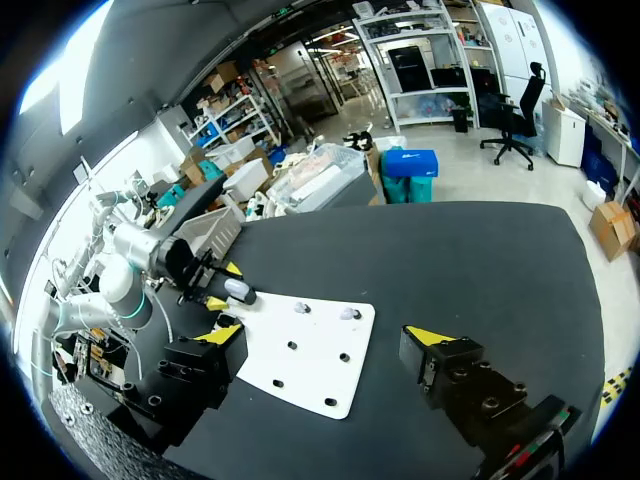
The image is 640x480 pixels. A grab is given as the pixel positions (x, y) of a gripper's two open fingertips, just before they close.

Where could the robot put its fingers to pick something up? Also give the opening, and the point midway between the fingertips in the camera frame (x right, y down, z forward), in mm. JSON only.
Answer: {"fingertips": [[234, 309], [249, 280]], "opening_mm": 63, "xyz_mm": [-147, 78, 352]}

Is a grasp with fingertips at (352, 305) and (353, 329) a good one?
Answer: Yes

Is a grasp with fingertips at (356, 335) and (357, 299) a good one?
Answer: Yes

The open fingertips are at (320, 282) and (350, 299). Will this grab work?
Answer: No

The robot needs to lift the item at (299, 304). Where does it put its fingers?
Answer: [[300, 320], [307, 300]]

